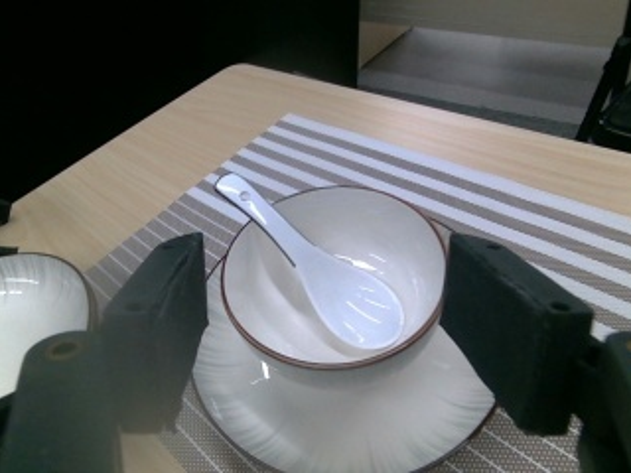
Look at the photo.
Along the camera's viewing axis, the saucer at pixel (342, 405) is 0.233 meters out.
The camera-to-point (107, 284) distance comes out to 0.328 meters.
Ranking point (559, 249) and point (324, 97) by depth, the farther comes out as point (324, 97).
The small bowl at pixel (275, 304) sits 0.261 meters from the camera.
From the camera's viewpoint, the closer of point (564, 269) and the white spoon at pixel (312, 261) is the white spoon at pixel (312, 261).
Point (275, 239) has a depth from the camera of 0.241 meters.
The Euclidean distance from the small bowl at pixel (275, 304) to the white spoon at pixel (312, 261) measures 0.039 meters.
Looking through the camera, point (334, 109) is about 0.459 meters away.
